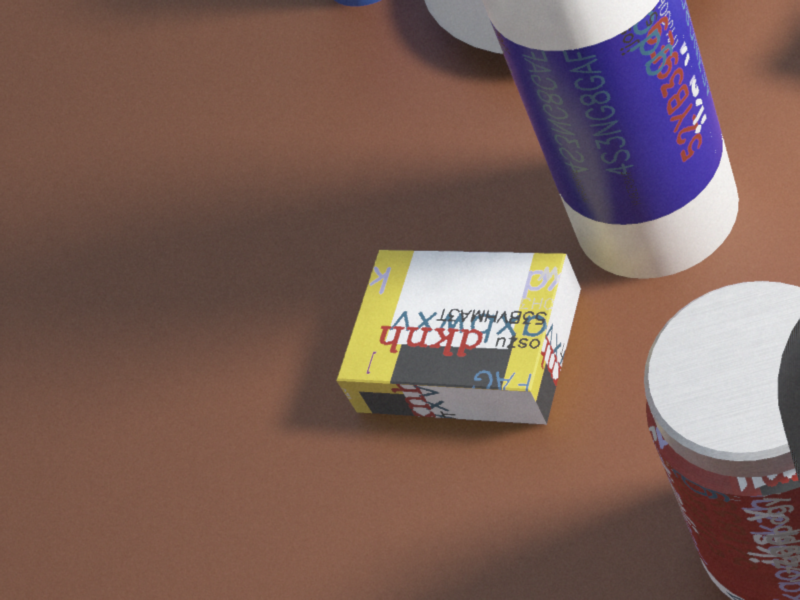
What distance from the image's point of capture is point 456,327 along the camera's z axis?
0.74 m

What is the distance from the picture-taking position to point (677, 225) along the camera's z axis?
73.1 centimetres

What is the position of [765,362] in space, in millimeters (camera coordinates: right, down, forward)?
(123, 21, 569)

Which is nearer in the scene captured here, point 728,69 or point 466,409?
point 466,409

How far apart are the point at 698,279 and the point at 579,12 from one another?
0.17 m

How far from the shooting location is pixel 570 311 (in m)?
0.75

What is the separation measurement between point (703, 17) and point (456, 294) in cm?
20.7

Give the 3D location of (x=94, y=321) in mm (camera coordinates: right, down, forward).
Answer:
(-155, 11, 856)

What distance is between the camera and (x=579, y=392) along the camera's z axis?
73.5 centimetres

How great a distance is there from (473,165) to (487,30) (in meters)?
0.08

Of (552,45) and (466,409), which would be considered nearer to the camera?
(552,45)

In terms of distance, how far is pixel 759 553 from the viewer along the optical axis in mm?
598

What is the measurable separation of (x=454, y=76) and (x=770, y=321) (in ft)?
1.10

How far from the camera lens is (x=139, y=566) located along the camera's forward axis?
75.7cm

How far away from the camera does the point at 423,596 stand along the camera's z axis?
701 mm

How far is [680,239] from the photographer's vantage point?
0.74 m

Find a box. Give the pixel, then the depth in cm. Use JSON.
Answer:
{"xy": [461, 335], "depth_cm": 73.7}

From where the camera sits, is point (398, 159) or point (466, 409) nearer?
point (466, 409)
